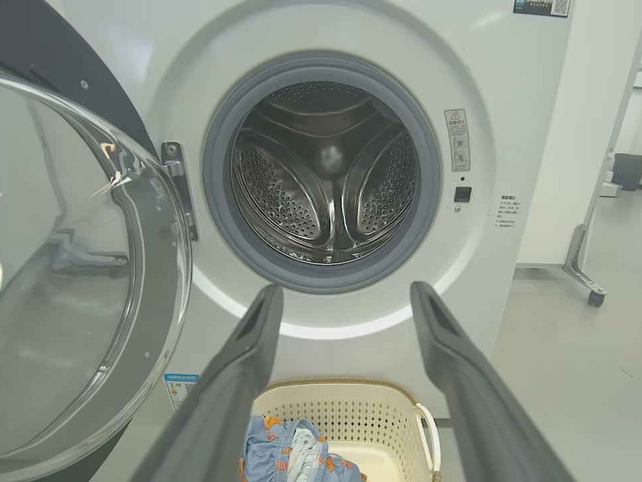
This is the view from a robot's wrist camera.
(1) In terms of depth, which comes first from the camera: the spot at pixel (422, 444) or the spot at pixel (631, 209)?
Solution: The spot at pixel (422, 444)
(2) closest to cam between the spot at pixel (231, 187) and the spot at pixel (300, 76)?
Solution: The spot at pixel (300, 76)
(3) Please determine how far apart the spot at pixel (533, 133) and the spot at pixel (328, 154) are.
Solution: Approx. 11.0 inches
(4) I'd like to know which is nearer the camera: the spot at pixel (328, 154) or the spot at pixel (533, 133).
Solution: The spot at pixel (533, 133)
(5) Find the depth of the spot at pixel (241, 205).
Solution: Approx. 19.3 inches
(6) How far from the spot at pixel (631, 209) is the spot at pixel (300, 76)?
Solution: Approx. 109.7 inches
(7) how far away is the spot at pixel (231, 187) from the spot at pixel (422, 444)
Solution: Approx. 18.0 inches
